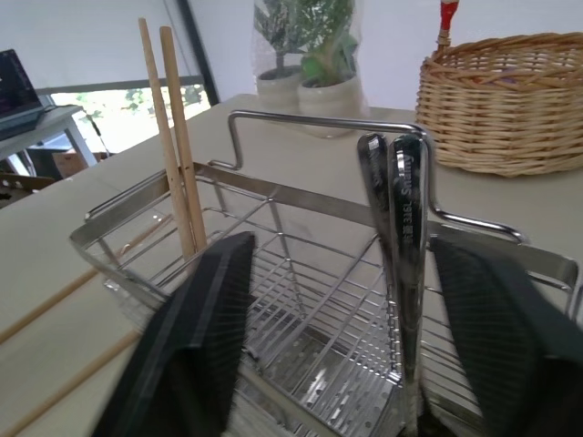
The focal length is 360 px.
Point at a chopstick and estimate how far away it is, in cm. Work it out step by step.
Position in the image: (187, 241)
Edges: (140, 18), (190, 257)
Apparent size = sqrt((190 - 140)**2 + (257 - 18)**2) = 244 px
Actual size ~ 13.7 cm
Depth = focal length * actual size / apparent size = 360 * 13.7 / 244 = 20.2 cm
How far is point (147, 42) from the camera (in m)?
0.204
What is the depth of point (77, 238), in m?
0.187
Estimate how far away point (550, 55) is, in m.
0.401
